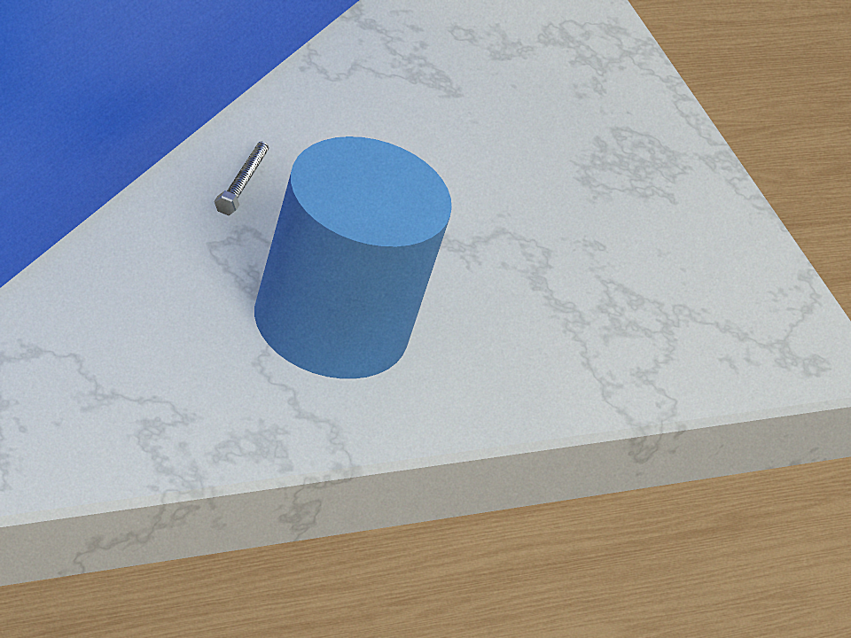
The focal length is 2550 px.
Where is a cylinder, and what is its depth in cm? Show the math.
Position in the image: (351, 256)
Endpoints: (321, 375), (384, 141)
Span in pixels = √((384 - 321)² + (375 - 141)²) = 242 px
Physical span ≈ 6.8 cm
Distance from the camera = focal length · physical span / span in pixels = 2550 · 6.8 / 242 = 71.7 cm
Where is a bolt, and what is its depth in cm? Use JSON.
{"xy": [240, 181], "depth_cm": 76.2}
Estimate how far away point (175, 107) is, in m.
0.753
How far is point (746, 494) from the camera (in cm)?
169.6
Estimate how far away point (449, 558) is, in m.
1.587
